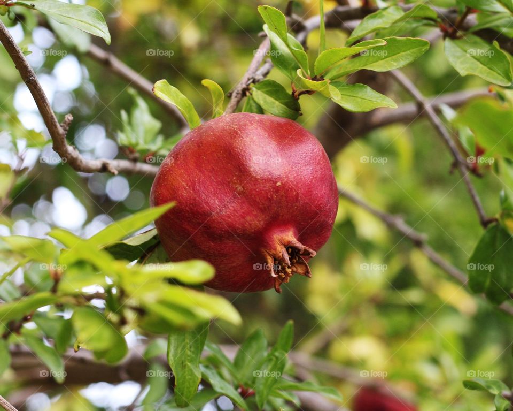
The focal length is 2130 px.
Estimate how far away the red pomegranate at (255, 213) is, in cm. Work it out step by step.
Endpoints: (149, 202), (338, 202)
True size ≈ 8.1 cm
Size in pixels = 338 − 149 = 189 px
Distance from the camera = focal length × true size ÷ size in pixels = 2130 × 8.1 ÷ 189 = 91.3 cm
